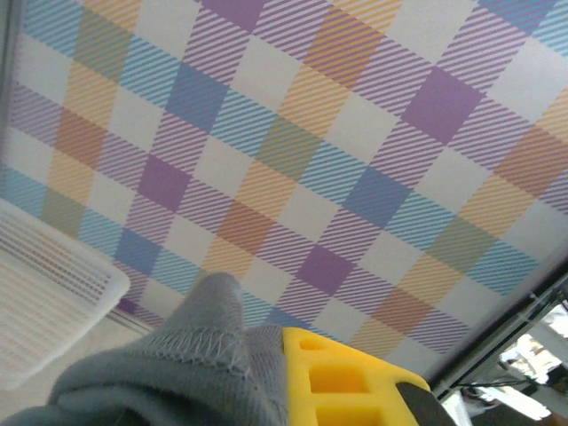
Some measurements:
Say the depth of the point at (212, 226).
674 millimeters.

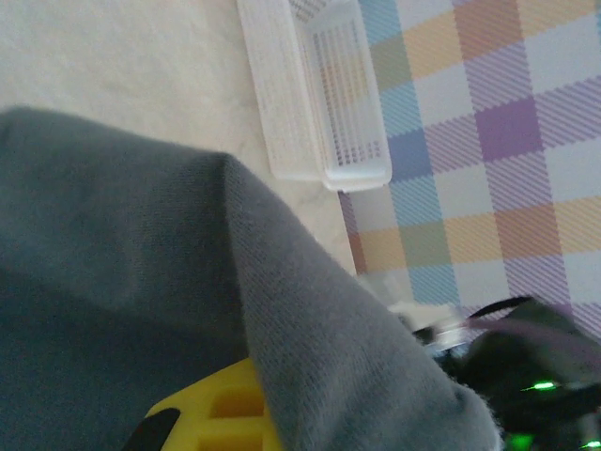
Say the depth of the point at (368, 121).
663 millimeters.

